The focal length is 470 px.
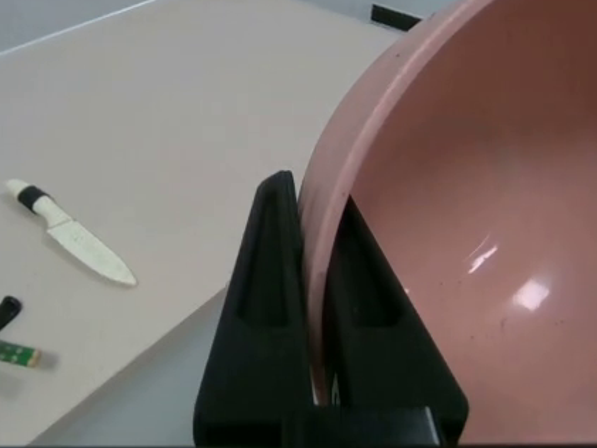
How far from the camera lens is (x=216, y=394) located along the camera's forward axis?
0.222 feet

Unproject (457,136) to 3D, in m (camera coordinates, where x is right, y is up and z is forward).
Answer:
(0.048, 0.027, 0.143)

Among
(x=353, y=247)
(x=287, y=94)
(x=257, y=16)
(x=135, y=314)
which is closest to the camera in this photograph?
(x=353, y=247)

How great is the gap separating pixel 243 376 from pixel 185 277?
13.88 inches

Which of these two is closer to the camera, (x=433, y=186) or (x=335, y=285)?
(x=335, y=285)

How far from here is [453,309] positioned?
0.516 ft

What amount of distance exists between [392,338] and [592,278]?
120mm

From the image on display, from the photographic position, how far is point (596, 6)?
11.7 centimetres

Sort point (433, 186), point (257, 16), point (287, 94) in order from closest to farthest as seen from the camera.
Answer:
point (433, 186)
point (287, 94)
point (257, 16)

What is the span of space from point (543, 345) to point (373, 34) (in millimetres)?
729

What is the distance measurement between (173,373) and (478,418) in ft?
1.108

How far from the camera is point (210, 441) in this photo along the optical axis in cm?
6.6

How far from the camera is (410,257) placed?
15.0cm

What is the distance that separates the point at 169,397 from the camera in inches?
17.01

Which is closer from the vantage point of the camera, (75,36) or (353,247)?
(353,247)

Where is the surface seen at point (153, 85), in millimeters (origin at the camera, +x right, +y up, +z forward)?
(-215, 205, 671)

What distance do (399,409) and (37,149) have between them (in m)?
0.606

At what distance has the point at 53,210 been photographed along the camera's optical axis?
0.455 metres

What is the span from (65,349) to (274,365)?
0.345 meters

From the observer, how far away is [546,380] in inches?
6.15

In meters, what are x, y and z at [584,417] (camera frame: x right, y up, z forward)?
(0.089, -0.061, 0.150)

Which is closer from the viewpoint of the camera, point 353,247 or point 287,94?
point 353,247

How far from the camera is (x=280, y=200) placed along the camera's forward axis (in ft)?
0.339
